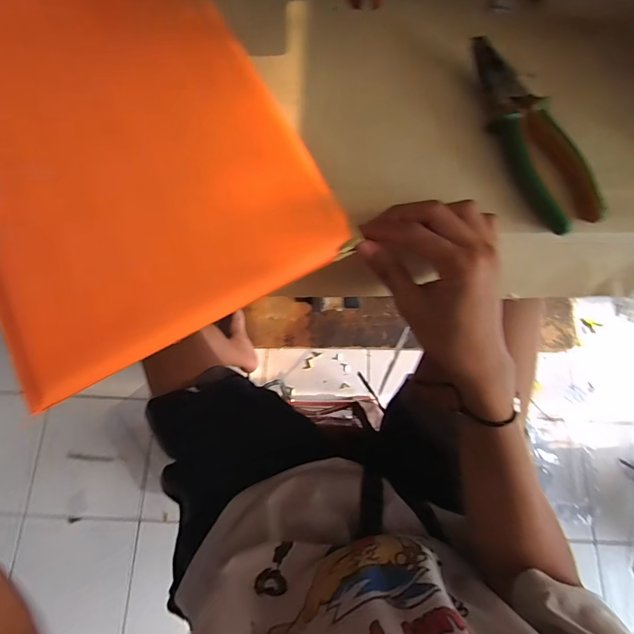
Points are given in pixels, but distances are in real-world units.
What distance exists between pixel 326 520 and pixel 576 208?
36.3cm

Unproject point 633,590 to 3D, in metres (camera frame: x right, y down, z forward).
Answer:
(0.838, 0.715, 1.152)

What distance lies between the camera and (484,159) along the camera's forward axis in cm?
30.4

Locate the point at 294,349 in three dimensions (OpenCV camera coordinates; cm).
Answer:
(-7.1, 8.9, 115.0)

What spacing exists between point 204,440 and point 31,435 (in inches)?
32.24

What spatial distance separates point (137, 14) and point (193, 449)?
18.92 inches

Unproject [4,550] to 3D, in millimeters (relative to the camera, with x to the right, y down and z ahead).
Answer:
(-791, 579, 1005)

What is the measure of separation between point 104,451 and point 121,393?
0.499ft

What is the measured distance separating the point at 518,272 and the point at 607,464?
1.155m

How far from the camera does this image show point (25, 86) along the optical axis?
0.280m

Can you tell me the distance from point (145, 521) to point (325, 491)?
2.787 feet

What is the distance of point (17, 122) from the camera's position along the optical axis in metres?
0.273

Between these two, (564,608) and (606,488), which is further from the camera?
(606,488)

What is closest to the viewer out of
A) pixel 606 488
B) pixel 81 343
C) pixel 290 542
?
pixel 81 343

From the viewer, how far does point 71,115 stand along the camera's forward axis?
0.925 ft

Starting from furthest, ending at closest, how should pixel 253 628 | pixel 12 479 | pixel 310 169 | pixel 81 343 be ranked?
1. pixel 12 479
2. pixel 253 628
3. pixel 310 169
4. pixel 81 343

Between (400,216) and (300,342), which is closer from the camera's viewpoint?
(400,216)

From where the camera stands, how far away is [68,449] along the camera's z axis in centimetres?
105.2

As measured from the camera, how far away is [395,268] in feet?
0.890

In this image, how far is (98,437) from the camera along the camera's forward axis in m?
1.059

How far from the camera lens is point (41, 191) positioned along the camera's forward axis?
25.7 centimetres

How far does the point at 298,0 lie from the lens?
32.3 centimetres

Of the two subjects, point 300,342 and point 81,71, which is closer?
point 81,71
